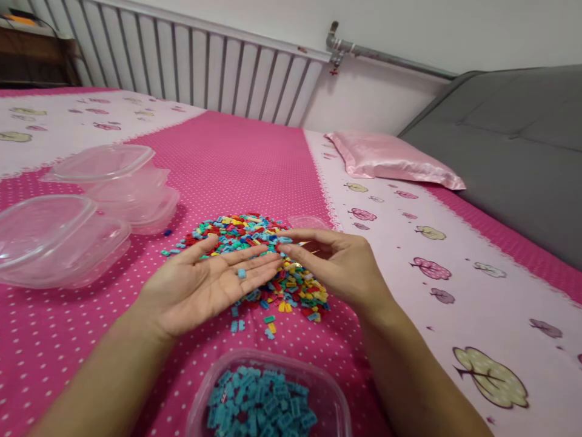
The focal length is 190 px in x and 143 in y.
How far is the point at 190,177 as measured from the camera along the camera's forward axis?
0.487 meters

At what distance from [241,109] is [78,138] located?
3.886ft

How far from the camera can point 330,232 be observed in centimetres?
19.4

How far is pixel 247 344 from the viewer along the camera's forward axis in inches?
8.38

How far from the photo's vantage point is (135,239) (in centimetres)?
28.2

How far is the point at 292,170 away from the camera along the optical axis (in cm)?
73.1

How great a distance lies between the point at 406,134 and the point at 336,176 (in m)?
1.014

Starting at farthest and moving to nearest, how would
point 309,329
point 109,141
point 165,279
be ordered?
point 109,141
point 309,329
point 165,279

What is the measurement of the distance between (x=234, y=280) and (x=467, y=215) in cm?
86.2

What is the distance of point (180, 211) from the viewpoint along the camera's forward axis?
0.367 metres

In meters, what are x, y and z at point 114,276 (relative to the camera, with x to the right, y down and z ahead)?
(-0.238, 0.103, 0.229)

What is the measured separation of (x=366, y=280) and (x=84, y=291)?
1.059ft

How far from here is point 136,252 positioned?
265 mm

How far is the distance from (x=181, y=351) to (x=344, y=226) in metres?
0.427

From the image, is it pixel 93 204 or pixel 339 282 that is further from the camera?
pixel 93 204

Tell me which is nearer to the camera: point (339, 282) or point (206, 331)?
point (339, 282)

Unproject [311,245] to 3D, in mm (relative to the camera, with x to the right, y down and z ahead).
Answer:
(23, 42, 227)

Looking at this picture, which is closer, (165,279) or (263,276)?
(165,279)

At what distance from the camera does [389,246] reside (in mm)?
475

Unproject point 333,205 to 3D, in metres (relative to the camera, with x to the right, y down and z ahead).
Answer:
(0.120, -0.050, 0.576)

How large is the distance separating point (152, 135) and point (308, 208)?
69.1cm

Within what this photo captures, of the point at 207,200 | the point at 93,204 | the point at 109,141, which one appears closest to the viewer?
the point at 93,204

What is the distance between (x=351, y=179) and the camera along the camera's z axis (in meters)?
0.799
